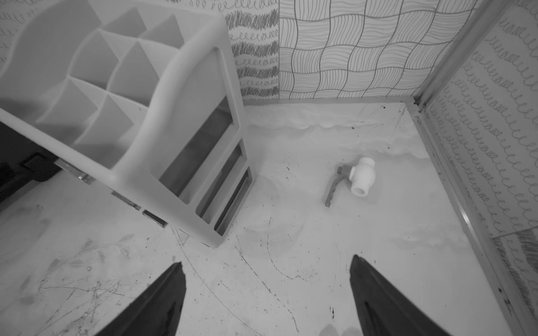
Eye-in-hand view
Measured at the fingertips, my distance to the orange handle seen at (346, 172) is thirteen inches.
